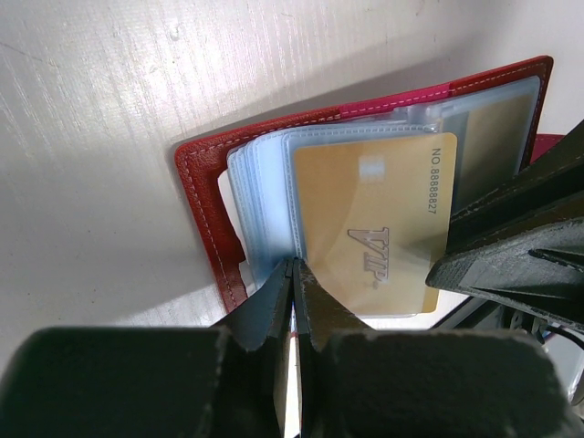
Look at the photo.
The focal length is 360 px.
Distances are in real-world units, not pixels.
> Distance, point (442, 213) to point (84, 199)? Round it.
0.12 m
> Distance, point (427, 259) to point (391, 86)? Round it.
0.07 m
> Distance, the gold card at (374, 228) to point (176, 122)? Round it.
0.08 m
